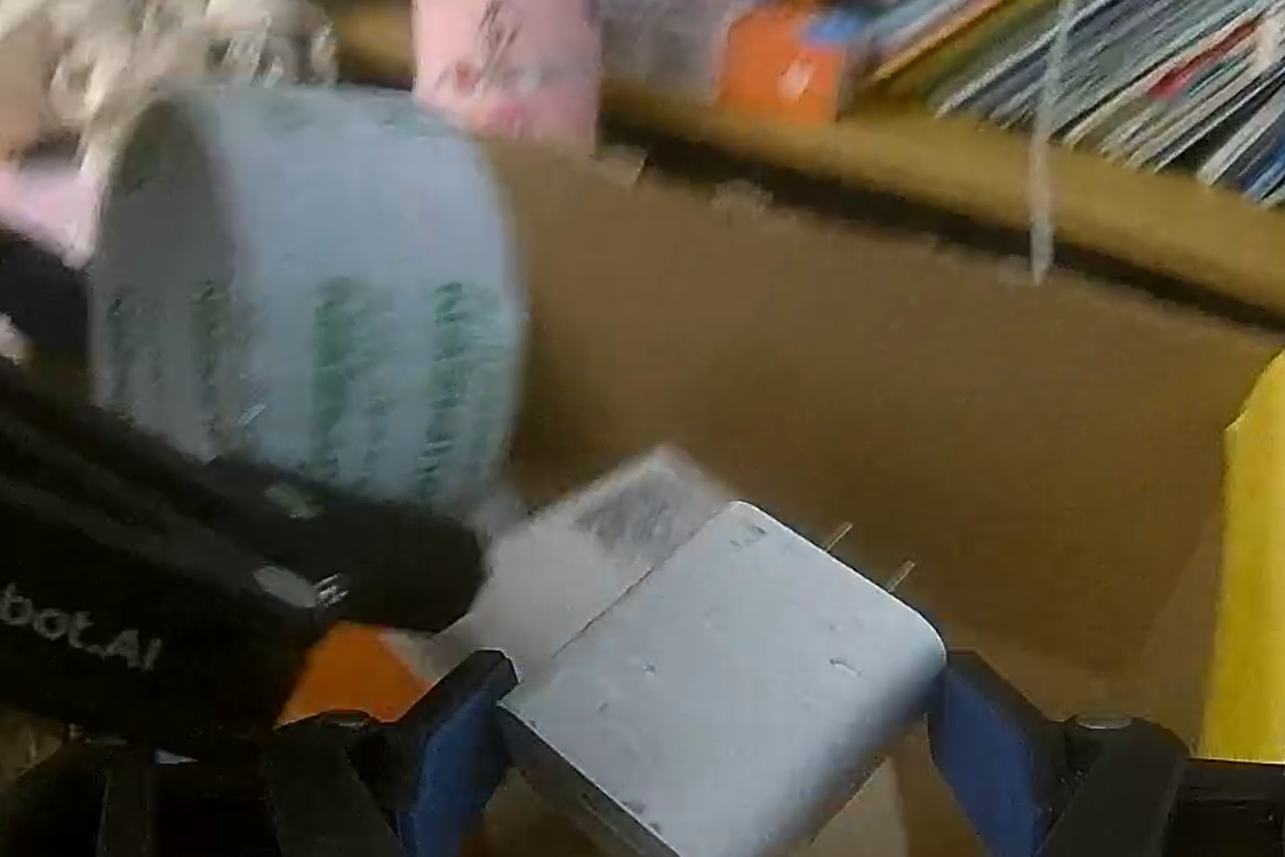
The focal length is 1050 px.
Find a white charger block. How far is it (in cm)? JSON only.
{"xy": [724, 706], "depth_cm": 12.5}
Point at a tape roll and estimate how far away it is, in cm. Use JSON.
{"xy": [306, 265], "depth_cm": 12.9}
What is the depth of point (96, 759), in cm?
7.9
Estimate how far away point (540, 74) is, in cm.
43.4
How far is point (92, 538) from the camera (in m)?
0.079
